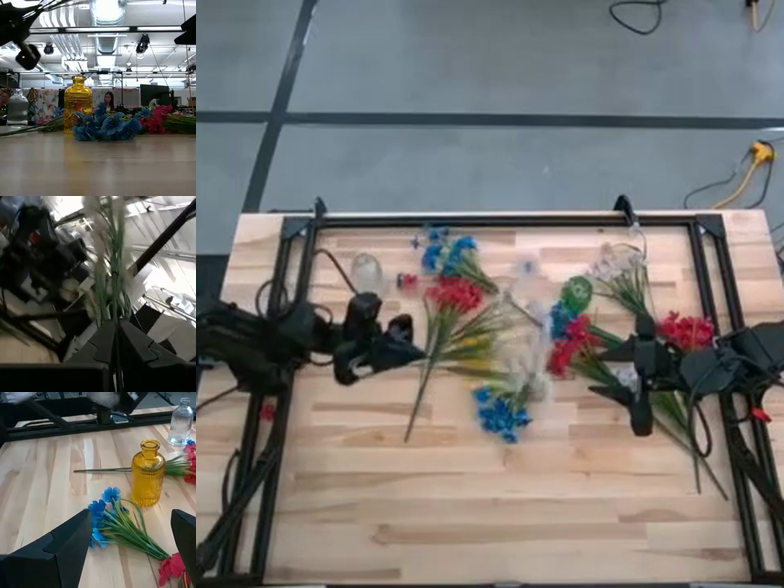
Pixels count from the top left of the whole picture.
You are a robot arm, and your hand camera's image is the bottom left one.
How far should I advance the hand so its fingertips are level with the yellow vase @ column 147, row 473? Reply in plain English.
I'd say 21.0 cm.
does the gripper need to shift left to line up with the yellow vase @ column 147, row 473
nope
